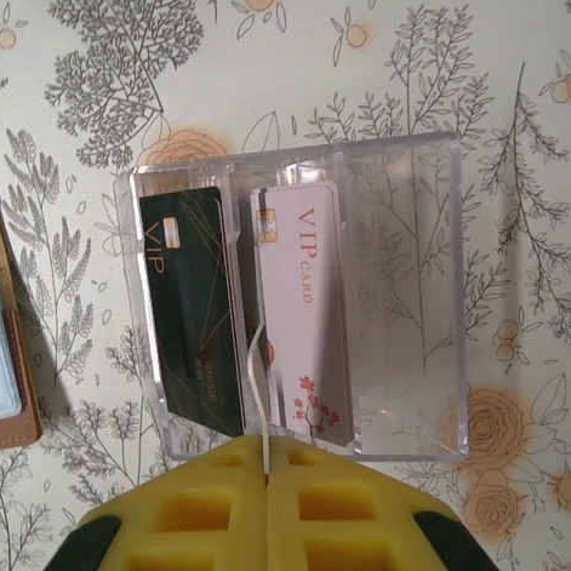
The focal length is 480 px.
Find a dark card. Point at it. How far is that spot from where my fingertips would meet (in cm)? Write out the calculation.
Where the fingertips would meet: at (265, 460), depth ≈ 9.3 cm
Dark card: at (187, 262), depth ≈ 17.0 cm
Forward = object depth - fingertip depth = 17.0 - 9.3 = 7.7 cm
Right of the fingertips ≈ -2.7 cm
Down from the fingertips ≈ -4.2 cm
Total distance = √(forward² + right² + down²) = √(7.7² + (-2.7)² + (-4.2)²) = 9.2 cm
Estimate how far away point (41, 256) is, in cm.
20.2
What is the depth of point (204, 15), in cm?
18.7
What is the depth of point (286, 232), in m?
0.16
